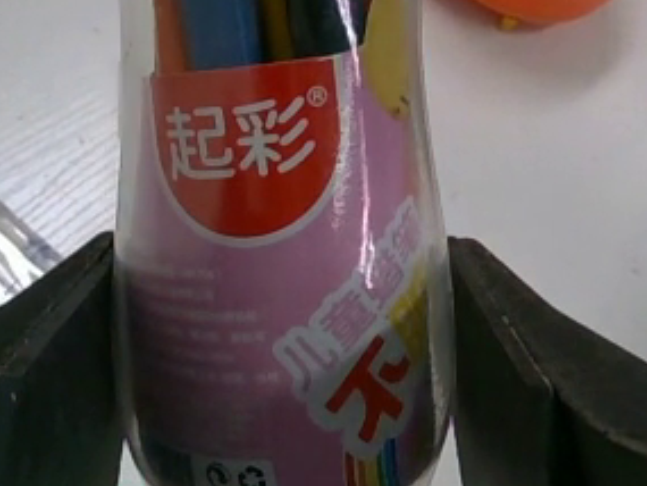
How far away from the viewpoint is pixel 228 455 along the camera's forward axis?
110 millimetres

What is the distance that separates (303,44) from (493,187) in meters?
0.371

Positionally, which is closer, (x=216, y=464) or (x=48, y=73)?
(x=216, y=464)

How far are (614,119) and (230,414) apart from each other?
0.448 metres

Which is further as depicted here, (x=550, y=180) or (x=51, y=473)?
(x=550, y=180)

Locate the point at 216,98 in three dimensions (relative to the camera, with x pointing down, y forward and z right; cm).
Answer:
(-1.6, 9.8, -1.2)

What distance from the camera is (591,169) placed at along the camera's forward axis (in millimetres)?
487

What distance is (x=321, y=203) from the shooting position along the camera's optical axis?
102 mm

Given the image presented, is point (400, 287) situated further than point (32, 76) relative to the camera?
No

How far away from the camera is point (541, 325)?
10.2cm

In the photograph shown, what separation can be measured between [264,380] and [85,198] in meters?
0.288

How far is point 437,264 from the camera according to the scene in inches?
4.65

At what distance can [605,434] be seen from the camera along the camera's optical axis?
0.223ft

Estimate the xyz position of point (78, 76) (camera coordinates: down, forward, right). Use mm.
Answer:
(-76, 399, -111)

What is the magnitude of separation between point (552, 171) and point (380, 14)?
1.288 feet

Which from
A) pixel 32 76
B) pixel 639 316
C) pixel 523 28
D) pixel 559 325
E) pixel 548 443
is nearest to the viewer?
pixel 548 443

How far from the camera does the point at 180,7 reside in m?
0.097

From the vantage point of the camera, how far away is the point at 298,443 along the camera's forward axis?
0.357 ft

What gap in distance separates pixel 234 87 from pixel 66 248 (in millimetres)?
285

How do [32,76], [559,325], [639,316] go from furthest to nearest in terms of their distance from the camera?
1. [639,316]
2. [32,76]
3. [559,325]

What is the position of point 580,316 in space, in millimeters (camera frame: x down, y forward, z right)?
(36, 444, 127)

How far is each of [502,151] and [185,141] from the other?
0.385 meters

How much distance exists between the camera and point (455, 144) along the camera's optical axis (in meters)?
0.459
